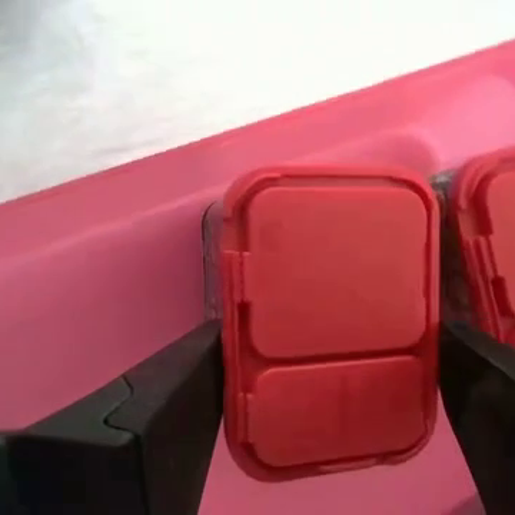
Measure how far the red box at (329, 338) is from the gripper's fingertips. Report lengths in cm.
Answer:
0.8
